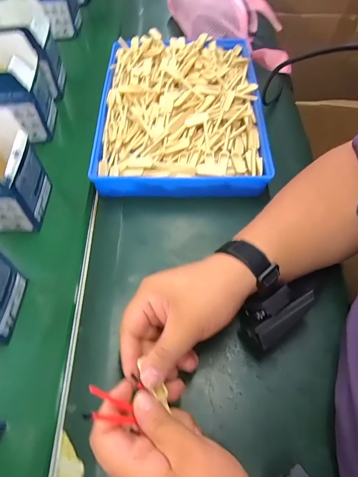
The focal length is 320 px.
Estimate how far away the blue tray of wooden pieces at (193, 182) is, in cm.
48.1
